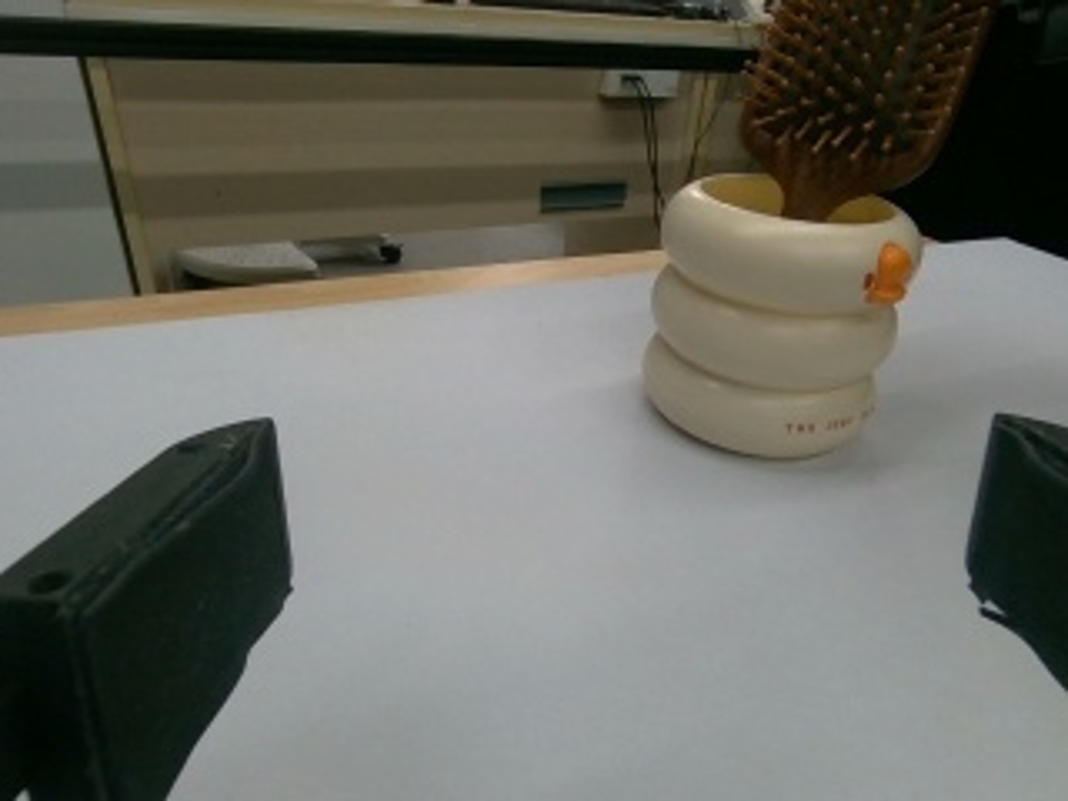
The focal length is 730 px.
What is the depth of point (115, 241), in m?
1.239
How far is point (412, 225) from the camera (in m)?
1.491
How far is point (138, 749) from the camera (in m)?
0.062
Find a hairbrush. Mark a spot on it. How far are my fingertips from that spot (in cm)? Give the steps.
Where the fingertips would meet: at (613, 449), depth ≈ 11.4 cm
Hairbrush: at (859, 71), depth ≈ 27.9 cm
Ahead = object depth − fingertip depth = 27.9 − 11.4 = 16.5 cm
Right of the fingertips ≈ 11.0 cm
Down from the fingertips ≈ -13.5 cm
Straight-line distance = √(ahead² + right² + down²) = √(16.5² + 11.0² + (-13.5)²) = 24.0 cm
